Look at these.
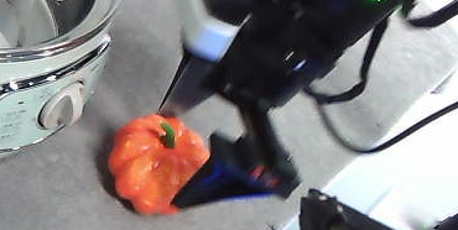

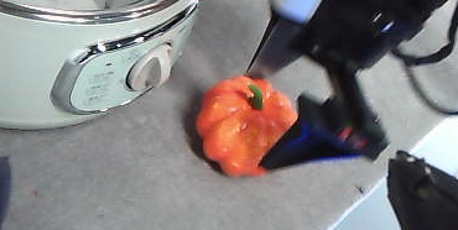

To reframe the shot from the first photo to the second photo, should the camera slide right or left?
Left.
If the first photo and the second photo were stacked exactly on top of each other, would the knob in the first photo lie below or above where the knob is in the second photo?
Below.
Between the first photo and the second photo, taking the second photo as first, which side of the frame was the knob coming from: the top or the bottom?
The top.
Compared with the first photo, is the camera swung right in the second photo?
No.
